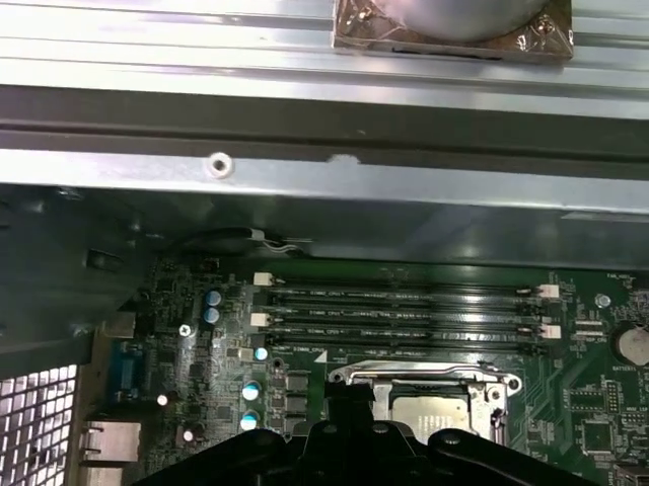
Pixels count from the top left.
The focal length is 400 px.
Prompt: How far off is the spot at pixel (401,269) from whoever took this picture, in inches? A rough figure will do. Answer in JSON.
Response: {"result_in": 9}

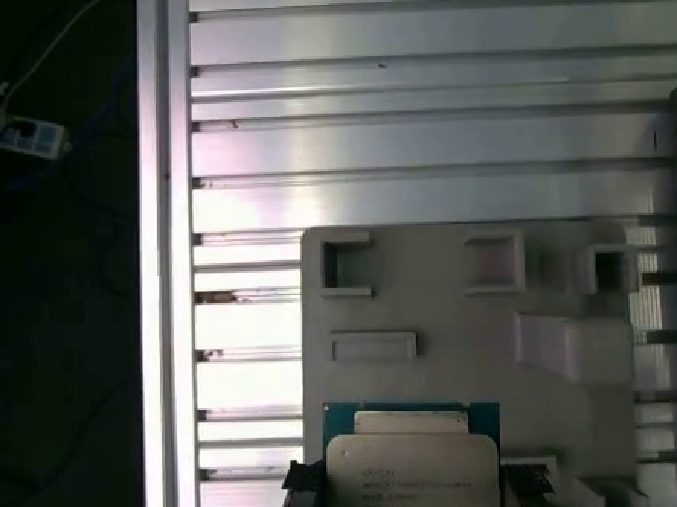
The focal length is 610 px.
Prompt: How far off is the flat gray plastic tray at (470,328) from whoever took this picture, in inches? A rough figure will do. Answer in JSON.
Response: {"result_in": 16}

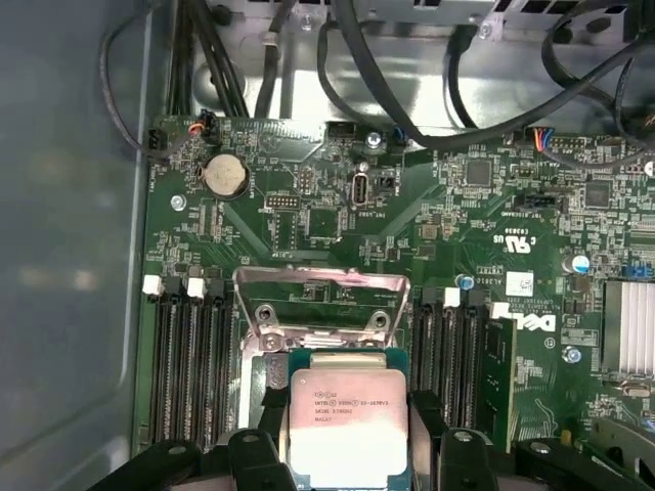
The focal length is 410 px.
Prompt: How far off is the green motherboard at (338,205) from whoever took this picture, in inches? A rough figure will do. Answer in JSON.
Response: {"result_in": 8}

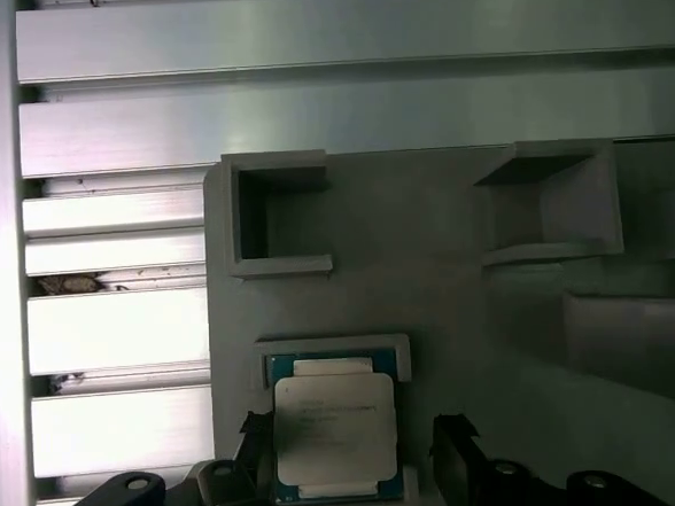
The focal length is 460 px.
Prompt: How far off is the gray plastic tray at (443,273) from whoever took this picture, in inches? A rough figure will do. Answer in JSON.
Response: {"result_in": 7}

